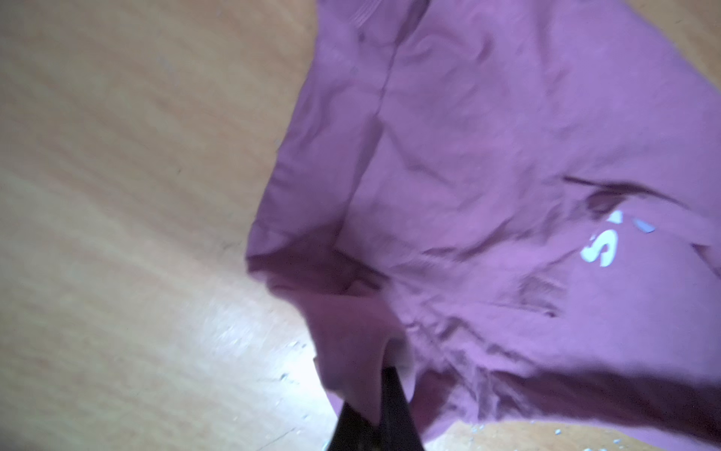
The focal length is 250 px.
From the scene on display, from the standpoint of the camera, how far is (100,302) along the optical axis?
5.59 inches

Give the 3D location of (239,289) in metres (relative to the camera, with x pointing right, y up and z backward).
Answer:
(-0.078, -0.036, -0.155)

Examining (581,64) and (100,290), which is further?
(581,64)

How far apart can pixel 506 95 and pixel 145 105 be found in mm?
233

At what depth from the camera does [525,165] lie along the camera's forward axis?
0.611 feet

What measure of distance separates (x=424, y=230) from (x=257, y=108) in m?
0.130

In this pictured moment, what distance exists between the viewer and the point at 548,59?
187 mm

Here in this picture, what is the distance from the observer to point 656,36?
20.1 cm

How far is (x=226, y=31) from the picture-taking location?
0.499 feet

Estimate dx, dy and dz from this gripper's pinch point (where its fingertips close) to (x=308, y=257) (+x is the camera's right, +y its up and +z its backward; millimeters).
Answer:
(-37, 32, -67)

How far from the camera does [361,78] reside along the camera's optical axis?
0.542 feet

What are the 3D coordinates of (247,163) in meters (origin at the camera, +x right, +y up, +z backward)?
(-0.073, 0.036, -0.155)

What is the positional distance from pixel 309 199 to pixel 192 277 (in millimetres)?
82

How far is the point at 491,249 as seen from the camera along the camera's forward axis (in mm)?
180

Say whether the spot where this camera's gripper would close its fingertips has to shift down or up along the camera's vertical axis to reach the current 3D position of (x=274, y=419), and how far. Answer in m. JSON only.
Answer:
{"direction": "down", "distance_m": 0.064}

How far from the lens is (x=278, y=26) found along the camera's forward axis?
0.514 ft

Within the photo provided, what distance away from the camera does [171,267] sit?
5.84 inches

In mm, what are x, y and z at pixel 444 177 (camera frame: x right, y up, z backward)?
(54, 32, -176)

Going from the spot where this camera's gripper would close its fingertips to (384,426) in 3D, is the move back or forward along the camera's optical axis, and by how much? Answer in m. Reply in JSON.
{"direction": "back", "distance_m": 0.028}

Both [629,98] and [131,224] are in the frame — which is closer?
[131,224]

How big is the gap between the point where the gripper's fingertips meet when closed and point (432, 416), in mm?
110

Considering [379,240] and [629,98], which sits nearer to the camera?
[379,240]

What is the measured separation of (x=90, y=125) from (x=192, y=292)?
0.340 feet

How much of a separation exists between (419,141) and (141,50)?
6.80 inches

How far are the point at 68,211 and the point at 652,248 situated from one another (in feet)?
1.339
